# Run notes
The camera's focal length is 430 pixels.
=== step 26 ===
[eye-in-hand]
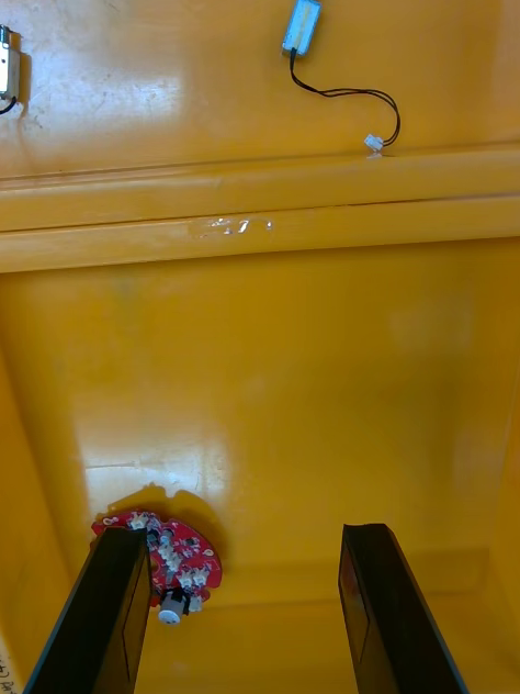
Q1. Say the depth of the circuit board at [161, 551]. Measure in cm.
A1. ~28.5 centimetres.

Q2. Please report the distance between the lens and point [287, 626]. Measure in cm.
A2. ~31.1 centimetres.

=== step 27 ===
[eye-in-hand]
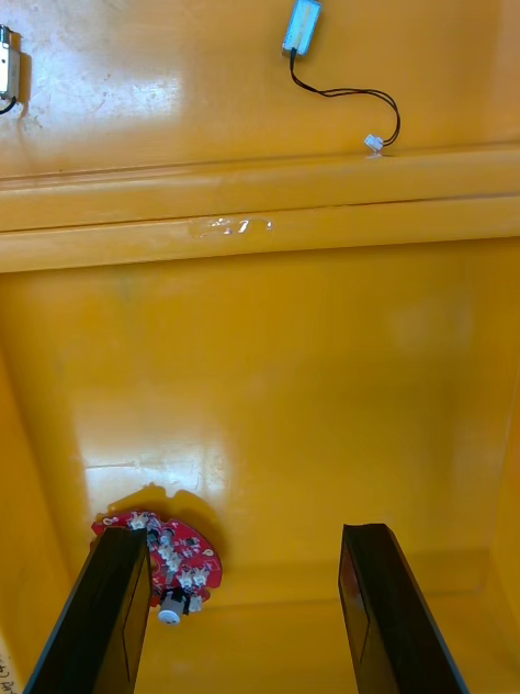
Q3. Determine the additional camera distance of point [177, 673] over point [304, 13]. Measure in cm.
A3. ~10.9 centimetres.

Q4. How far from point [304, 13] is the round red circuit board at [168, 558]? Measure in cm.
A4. ~31.1 centimetres.

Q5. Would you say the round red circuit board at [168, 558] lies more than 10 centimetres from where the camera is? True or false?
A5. True.

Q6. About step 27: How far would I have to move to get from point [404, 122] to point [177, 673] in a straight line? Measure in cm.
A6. ~35.9 centimetres.

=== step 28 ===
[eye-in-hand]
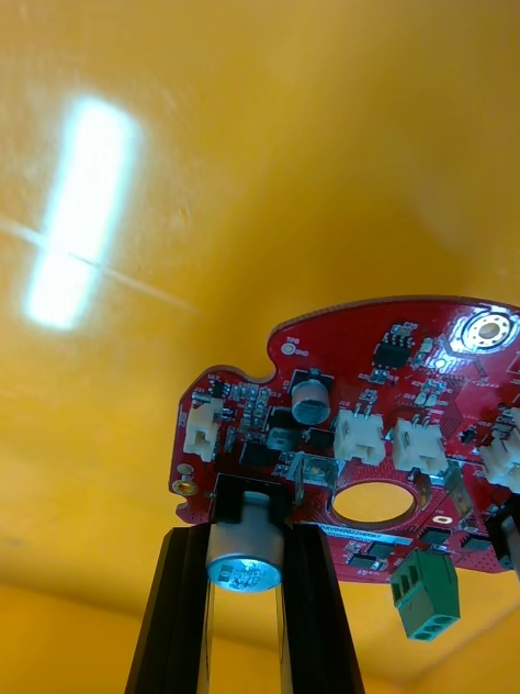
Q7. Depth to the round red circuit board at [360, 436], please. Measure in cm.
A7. ~8.3 centimetres.

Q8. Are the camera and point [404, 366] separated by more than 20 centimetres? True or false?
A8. False.

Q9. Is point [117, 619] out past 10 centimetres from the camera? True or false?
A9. True.

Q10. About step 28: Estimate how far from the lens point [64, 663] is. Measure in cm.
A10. ~16.7 centimetres.

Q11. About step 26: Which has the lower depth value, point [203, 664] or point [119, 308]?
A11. Point [119, 308].

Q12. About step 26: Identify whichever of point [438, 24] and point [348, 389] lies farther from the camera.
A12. Point [348, 389].

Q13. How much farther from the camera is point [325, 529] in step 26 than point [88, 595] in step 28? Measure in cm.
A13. 11.7 centimetres.

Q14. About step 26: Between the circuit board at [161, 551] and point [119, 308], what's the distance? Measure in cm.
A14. ~16.5 centimetres.

